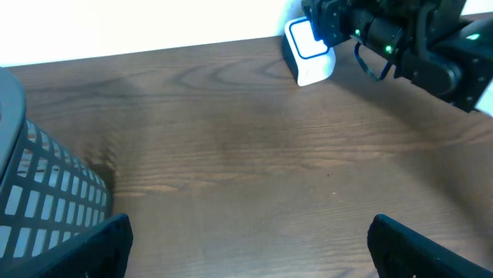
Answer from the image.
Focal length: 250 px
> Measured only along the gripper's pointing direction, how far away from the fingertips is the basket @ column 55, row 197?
approx. 15.8 centimeters
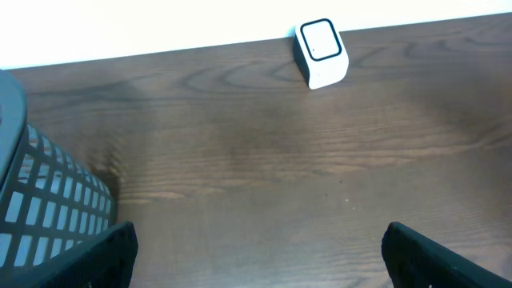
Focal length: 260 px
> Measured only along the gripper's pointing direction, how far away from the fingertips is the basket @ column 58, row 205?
approx. 15.8 centimeters
